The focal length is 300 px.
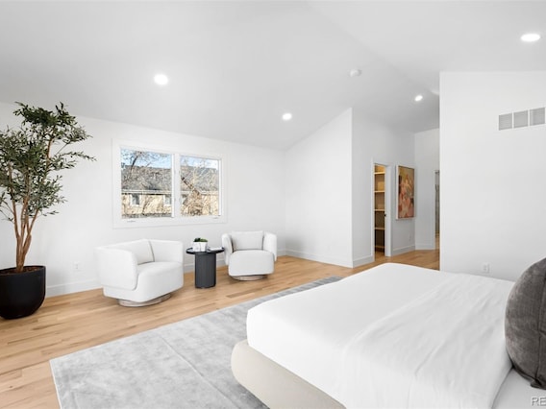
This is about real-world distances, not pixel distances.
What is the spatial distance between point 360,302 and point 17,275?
349 cm

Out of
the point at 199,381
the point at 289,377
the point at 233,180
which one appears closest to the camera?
the point at 289,377

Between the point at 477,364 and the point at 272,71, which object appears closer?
the point at 477,364

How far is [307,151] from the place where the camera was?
6.29m

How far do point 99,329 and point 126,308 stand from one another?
581 millimetres

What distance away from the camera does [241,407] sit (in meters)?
1.72

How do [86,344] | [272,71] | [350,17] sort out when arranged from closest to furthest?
1. [86,344]
2. [350,17]
3. [272,71]

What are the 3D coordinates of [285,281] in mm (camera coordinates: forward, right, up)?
(4511, 202, -1177)

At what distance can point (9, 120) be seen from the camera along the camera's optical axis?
376 centimetres

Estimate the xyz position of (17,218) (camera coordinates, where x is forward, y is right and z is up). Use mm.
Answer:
(3764, -3112, -170)

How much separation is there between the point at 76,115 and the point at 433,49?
15.4 ft

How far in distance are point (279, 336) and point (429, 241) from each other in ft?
22.9

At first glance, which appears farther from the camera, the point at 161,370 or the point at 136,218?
the point at 136,218

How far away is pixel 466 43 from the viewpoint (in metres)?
3.17

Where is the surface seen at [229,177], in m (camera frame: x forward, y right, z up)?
(5.79, -0.84, 0.53)

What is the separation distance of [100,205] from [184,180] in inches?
54.3

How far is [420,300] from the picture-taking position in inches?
71.2

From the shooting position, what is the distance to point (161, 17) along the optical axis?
9.77ft

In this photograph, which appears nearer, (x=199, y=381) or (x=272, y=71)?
(x=199, y=381)

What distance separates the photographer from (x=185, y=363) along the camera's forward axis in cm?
221

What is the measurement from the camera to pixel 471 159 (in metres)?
3.88

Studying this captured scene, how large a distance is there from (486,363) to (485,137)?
3642 millimetres

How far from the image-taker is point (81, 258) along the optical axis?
4203 mm
